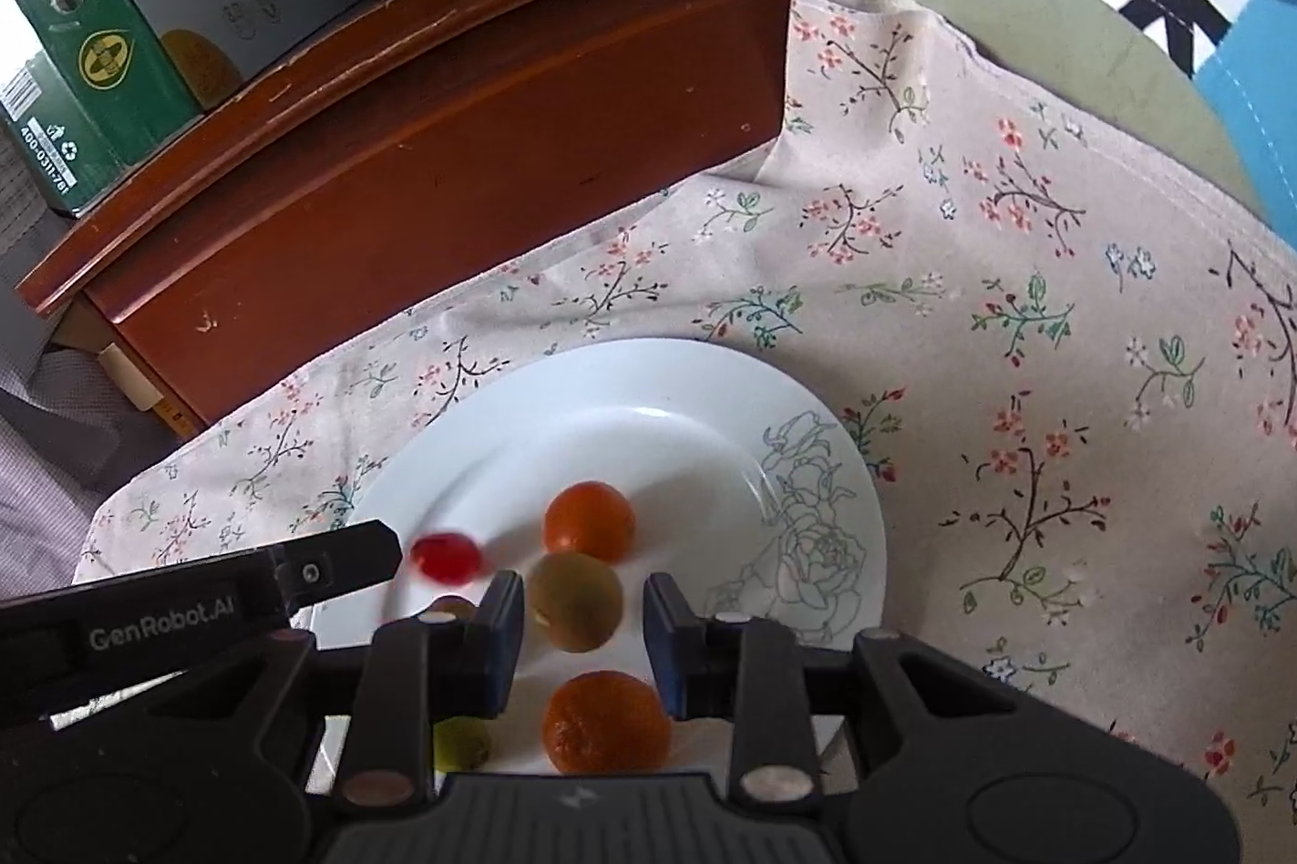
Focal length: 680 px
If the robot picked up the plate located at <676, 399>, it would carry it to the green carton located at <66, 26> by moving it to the left in the frame.
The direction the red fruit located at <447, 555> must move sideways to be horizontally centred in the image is right.
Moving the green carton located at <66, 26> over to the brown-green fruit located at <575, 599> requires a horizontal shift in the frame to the right.
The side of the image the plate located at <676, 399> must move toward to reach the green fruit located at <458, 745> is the left.
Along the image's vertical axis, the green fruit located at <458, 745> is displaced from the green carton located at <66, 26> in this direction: down.
